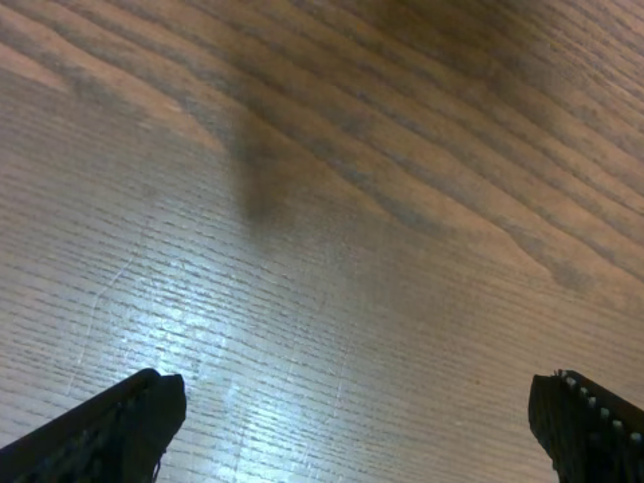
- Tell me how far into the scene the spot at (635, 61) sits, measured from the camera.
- The camera is 0.186 m from the spot at (635, 61).
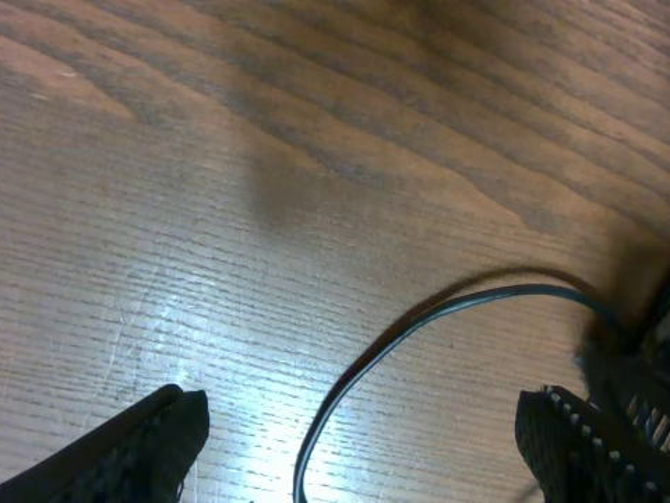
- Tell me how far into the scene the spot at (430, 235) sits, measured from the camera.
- The camera is 0.189 m from the spot at (430, 235).
